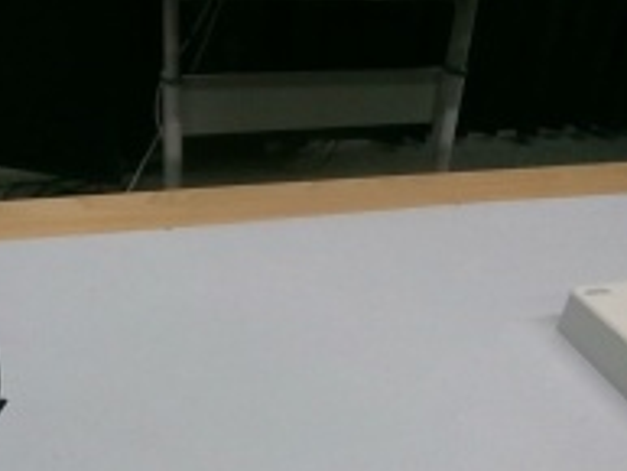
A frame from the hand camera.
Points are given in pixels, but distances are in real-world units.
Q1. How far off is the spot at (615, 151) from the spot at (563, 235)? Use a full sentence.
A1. Measured in 3D, the distance from the spot at (563, 235) to the spot at (615, 151) is 2.71m.

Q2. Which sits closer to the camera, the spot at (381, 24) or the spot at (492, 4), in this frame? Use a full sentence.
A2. From the camera's viewpoint, the closer of the spot at (381, 24) and the spot at (492, 4) is the spot at (381, 24).

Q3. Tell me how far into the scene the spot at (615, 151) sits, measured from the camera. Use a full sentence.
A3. The spot at (615, 151) appears at a camera distance of 2.96m.

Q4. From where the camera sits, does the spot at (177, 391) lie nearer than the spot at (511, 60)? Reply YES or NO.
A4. YES

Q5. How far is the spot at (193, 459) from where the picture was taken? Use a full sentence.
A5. In camera coordinates, the spot at (193, 459) has a depth of 0.27m.

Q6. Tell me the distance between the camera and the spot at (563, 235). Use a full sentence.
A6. The scene depth at the spot at (563, 235) is 0.49m.

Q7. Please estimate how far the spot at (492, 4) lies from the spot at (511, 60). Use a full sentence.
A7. distance from the spot at (492, 4) to the spot at (511, 60) is roughly 0.23m

